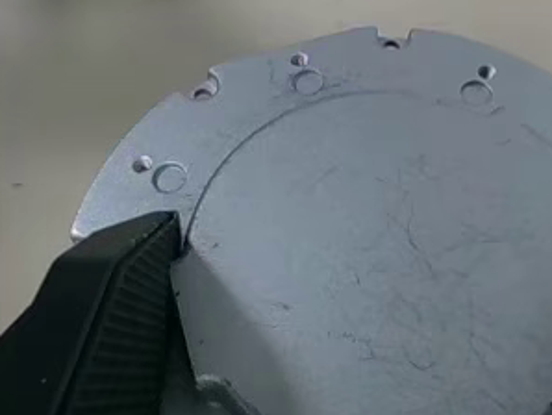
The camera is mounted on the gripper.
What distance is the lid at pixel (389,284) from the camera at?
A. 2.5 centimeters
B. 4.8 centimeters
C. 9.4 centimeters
C

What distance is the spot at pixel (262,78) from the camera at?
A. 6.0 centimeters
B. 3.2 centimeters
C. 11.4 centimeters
C

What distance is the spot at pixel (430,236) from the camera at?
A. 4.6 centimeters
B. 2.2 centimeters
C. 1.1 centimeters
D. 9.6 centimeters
D

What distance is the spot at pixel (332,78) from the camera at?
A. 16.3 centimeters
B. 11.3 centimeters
B

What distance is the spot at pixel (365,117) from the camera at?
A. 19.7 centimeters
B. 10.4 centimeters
B

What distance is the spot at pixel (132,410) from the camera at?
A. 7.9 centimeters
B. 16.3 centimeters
A

